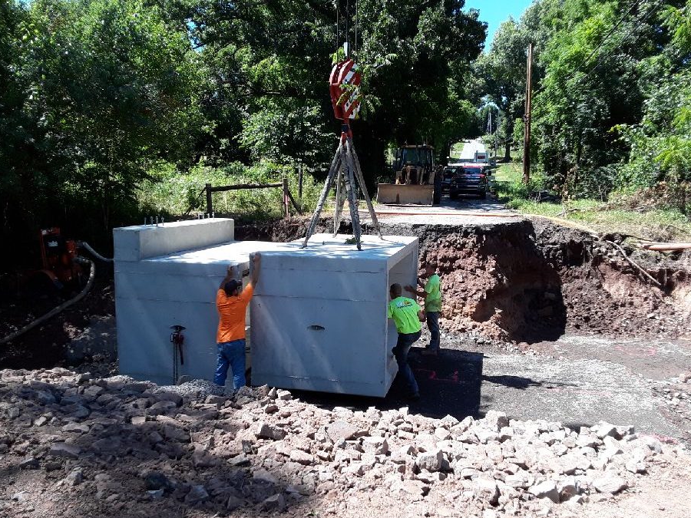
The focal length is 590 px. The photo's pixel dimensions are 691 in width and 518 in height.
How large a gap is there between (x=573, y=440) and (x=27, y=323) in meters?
11.2

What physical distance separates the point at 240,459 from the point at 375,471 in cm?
108

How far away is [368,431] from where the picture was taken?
221 inches

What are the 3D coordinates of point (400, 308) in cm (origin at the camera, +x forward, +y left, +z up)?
(830, -77, -69)

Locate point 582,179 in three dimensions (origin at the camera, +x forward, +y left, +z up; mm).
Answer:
(25817, -10331, 3484)

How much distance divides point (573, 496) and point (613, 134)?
24.4 m

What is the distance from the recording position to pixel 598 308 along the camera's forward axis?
1399 centimetres

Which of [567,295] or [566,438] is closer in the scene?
[566,438]

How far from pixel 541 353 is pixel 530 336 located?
1.10 m

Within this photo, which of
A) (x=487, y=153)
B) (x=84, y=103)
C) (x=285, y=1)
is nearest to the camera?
(x=84, y=103)

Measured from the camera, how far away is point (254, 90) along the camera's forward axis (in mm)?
27264

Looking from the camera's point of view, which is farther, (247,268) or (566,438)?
(247,268)

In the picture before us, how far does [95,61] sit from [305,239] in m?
7.51

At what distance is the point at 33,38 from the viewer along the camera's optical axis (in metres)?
12.4

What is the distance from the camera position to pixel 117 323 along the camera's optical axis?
879 cm

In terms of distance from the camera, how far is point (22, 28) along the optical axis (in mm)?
12446

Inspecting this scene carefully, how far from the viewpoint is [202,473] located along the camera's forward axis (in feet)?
14.6

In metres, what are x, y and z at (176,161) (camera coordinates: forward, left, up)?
(16.24, 4.67, 2.69)

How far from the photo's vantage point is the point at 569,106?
85.7 feet

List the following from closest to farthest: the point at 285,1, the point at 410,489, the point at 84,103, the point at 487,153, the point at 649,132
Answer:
1. the point at 410,489
2. the point at 84,103
3. the point at 649,132
4. the point at 285,1
5. the point at 487,153

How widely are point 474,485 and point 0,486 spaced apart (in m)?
3.39

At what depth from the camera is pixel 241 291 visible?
864 centimetres
